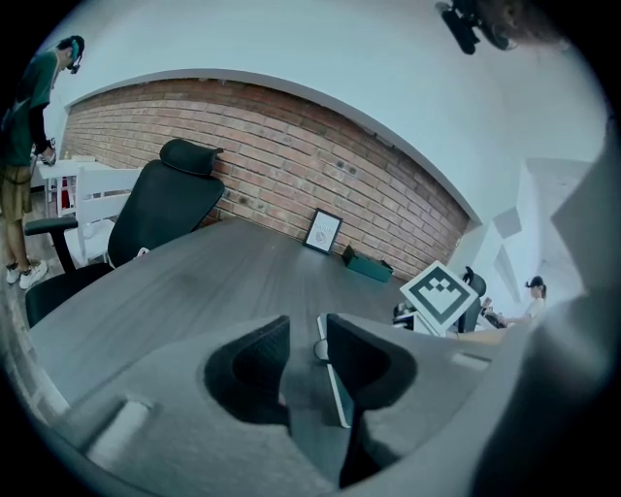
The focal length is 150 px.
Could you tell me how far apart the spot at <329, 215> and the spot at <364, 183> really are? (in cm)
25.0 cm
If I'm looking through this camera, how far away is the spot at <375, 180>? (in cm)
70.1 cm
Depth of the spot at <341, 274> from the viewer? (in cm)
58.0 cm
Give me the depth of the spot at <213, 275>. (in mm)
278 mm
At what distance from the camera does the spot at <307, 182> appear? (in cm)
68.8 cm
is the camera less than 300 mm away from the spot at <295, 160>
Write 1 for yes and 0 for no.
0
